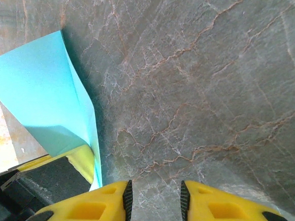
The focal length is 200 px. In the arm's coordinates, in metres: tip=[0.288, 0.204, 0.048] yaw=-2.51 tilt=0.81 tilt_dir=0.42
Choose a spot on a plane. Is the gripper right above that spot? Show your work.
Plane: pixel (43, 102)
Going straight down, the gripper lands at: (196, 165)
Gap right in the picture ≈ -0.154 m
Gap up in the picture ≈ 0.016 m
Picture right, in the arm's axes = (cos(yaw), sin(yaw)) = (cos(-2.51), sin(-2.51)) = (-0.807, -0.590)
Picture up, in the arm's axes = (-sin(yaw), cos(yaw)) = (0.590, -0.807)
Move = gap right × picture right + gap up × picture up = -0.154 × (-0.807, -0.590) + 0.016 × (0.590, -0.807) = (0.134, 0.078) m
Goal = tip + move = (0.288, 0.204) + (0.134, 0.078) = (0.422, 0.282) m
Length of the move = √(0.134² + 0.078²) = 0.155 m
Lined up (within 0.02 m)? 0.155 ≥ 0.02, so no
